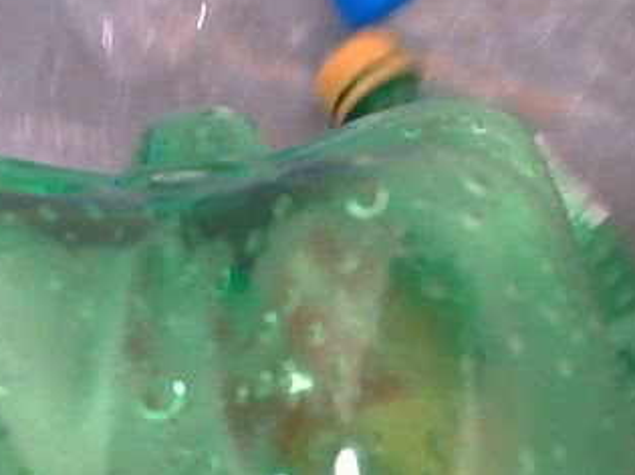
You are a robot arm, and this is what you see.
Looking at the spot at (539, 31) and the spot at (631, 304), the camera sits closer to the spot at (631, 304).
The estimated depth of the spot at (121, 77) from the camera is 26.9 cm.
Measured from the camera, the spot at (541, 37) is 30.7 cm away.
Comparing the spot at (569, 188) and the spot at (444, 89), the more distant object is the spot at (444, 89).
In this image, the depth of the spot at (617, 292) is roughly 22.6 cm.
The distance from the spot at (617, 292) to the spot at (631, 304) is 0.6 cm.
